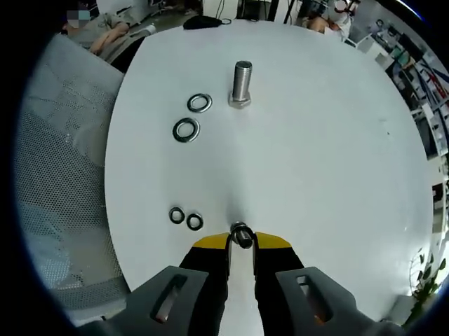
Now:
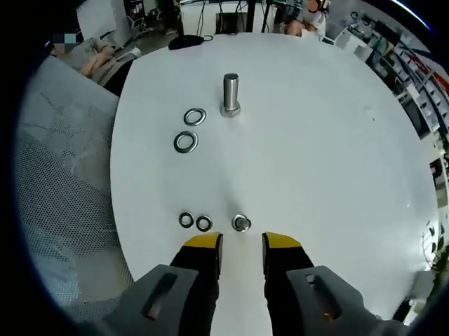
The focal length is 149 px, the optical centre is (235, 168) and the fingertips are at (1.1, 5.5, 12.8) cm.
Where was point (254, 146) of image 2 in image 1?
[260, 144]
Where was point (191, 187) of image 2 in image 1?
[186, 182]
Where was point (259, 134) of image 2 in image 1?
[267, 131]
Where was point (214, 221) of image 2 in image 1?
[206, 221]
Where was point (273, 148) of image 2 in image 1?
[281, 148]
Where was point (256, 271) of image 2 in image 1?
[245, 272]
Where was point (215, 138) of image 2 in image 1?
[218, 129]
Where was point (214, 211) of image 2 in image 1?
[207, 210]
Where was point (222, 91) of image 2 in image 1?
[233, 79]
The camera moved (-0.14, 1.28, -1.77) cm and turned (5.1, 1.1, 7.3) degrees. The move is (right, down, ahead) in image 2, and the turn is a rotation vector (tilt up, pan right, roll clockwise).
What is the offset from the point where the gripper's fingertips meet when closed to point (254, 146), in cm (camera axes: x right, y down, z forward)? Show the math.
In image 1: (260, 144)
Lens distortion: small
Corrected for the turn = (260, 144) rotated by (-5.1, -1.1, -7.3) degrees = (254, 155)
Parallax in y = 155 − 146 = 9 px, too small to triangulate
Estimated depth ≈ 20.5 cm
Right of the camera = (x − centre x) × depth ÷ focal length = (254 − 235) × 20.5 ÷ 149 = 2.6 cm
Down from the camera = (y − centre y) × depth ÷ focal length = (146 − 168) × 20.5 ÷ 149 = -3.0 cm
From the fingertips = (right, down, depth) − fingertips = (2.6, -3.0, 20.5) − (1.1, 5.5, 12.8) = (1.5, -8.5, 7.7) cm
If I closed now, would that point be between the fingertips? no
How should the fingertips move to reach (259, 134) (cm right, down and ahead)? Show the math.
In image 1: (267, 131)
Lens distortion: small
Corrected for the turn = (267, 131) rotated by (-5.1, -1.1, -7.3) degrees = (259, 141)
Parallax in y = 141 − 134 = 7 px, too small to triangulate
Estimated depth ≈ 21.2 cm
Right of the camera = (x − centre x) × depth ÷ focal length = (259 − 235) × 21.2 ÷ 149 = 3.4 cm
Down from the camera = (y − centre y) × depth ÷ focal length = (134 − 168) × 21.2 ÷ 149 = -4.8 cm
From the fingertips = (right, down, depth) − fingertips = (3.4, -4.8, 21.2) − (1.1, 5.5, 12.8) = (2.3, -10.3, 8.4) cm
If I closed now, would that point be between the fingertips? no
